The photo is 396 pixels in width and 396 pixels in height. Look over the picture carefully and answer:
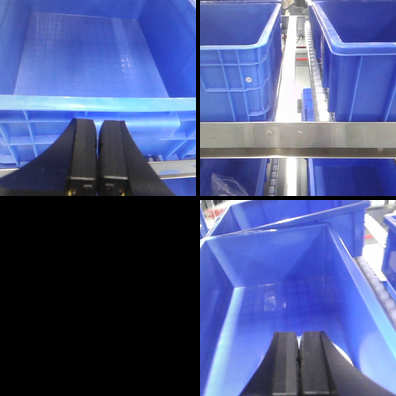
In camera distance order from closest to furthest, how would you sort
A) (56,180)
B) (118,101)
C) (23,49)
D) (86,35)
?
(56,180) → (118,101) → (23,49) → (86,35)

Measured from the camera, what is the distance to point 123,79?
432 millimetres

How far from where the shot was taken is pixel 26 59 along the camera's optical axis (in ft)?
1.395

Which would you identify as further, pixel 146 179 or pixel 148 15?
pixel 148 15

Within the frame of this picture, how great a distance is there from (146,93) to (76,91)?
14.5 centimetres

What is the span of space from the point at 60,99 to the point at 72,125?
80 millimetres

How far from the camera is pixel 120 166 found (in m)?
0.083

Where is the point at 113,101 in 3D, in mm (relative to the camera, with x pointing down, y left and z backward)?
(3, -14, -191)

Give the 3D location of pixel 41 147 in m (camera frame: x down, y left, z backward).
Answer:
(0.062, 0.071, -0.254)

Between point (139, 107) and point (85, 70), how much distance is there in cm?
25.8

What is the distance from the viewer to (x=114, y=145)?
0.096 metres

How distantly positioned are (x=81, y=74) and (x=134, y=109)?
0.818ft

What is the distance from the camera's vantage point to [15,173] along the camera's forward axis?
7.1cm

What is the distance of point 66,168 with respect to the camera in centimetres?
7.7

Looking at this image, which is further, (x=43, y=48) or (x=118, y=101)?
(x=43, y=48)

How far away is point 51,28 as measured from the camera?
49.9 cm

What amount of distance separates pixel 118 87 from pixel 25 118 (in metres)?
0.254

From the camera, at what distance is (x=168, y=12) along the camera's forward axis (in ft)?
1.368

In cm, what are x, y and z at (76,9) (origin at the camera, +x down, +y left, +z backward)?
(-23.7, 5.8, -53.4)

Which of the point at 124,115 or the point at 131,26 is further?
the point at 131,26

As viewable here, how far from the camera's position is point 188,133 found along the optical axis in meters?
0.263

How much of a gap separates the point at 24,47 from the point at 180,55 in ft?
1.080

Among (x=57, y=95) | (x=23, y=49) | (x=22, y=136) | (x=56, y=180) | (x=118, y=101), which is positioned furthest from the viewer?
(x=23, y=49)
